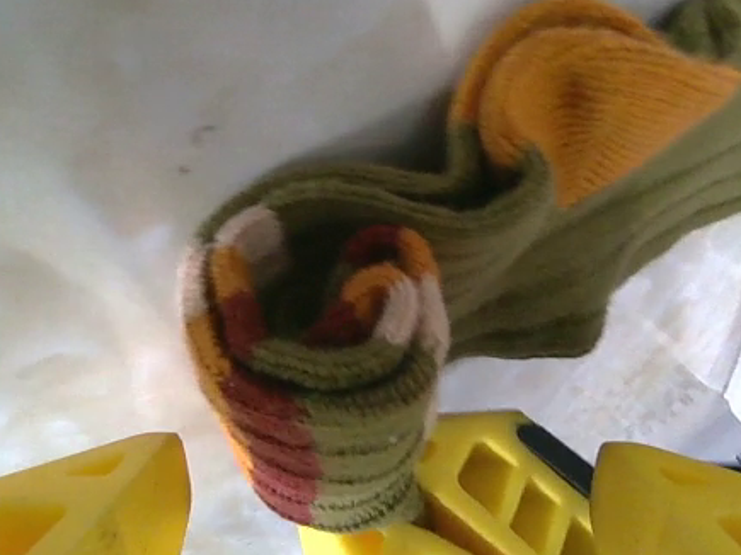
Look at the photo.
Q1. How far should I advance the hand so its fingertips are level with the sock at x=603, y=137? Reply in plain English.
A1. The fingertips would draw level with the sock at x=603, y=137 after a forward move of 47 millimeters.

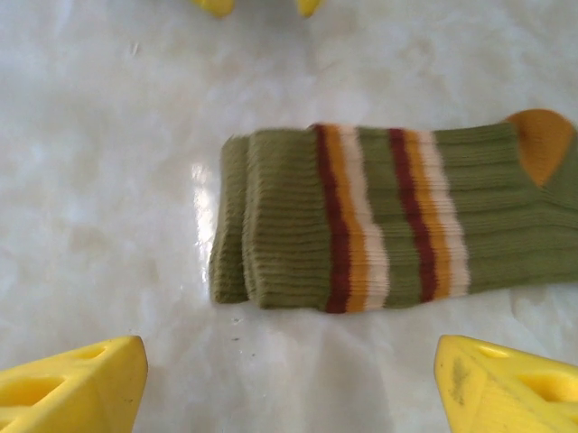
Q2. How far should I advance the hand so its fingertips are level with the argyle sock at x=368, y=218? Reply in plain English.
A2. The fingertips would draw level with the argyle sock at x=368, y=218 after a forward move of 84 millimeters.

